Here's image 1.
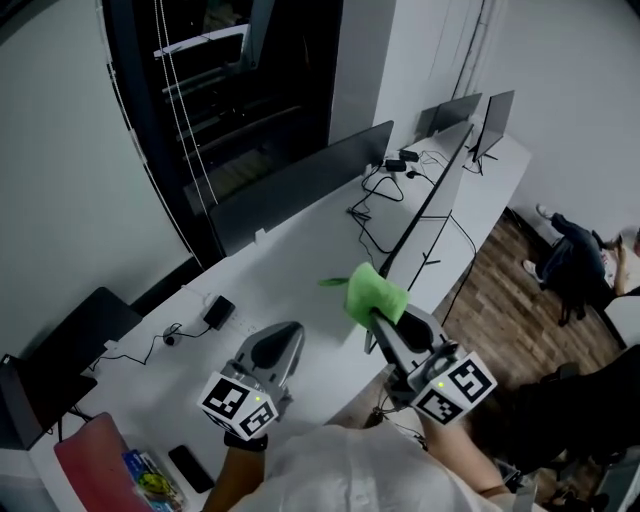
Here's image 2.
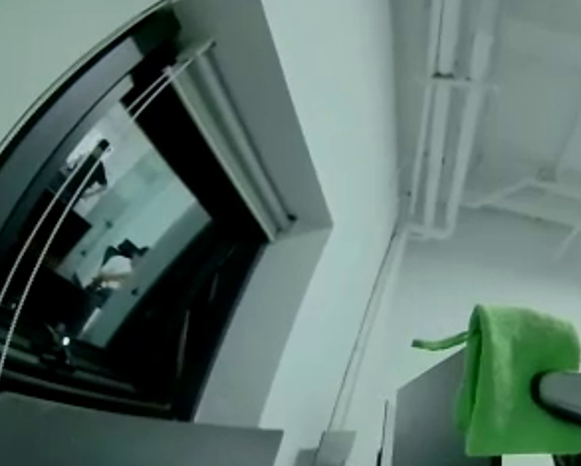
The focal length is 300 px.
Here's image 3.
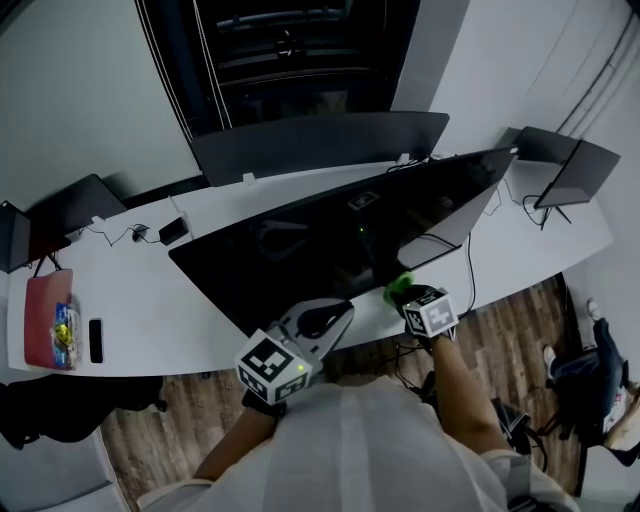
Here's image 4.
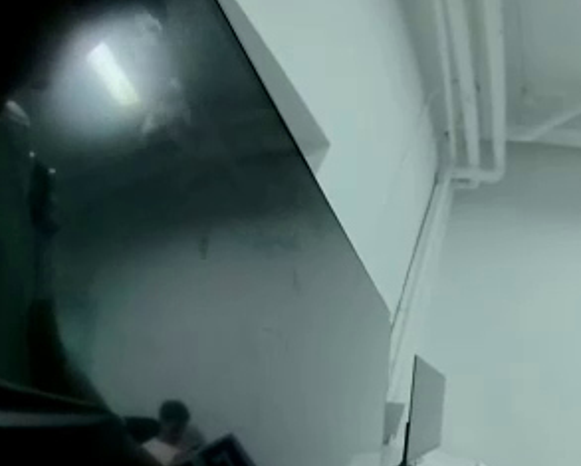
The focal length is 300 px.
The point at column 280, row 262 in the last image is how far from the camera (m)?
Around 0.17 meters.

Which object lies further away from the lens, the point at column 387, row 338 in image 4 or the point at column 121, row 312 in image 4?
The point at column 387, row 338 in image 4 sits farther back.

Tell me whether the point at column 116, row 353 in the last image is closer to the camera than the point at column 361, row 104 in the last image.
yes

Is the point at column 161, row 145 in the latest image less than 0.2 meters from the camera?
yes

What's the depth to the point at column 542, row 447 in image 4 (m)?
That's 1.01 meters.

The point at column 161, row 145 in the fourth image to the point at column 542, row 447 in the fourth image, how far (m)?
2.12 meters

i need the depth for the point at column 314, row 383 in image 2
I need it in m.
Approximately 1.27 meters.

